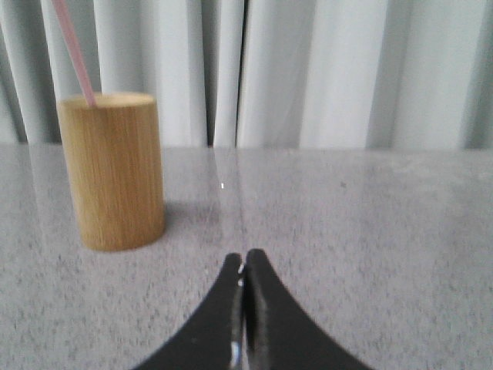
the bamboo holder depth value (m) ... 0.313
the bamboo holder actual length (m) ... 0.148
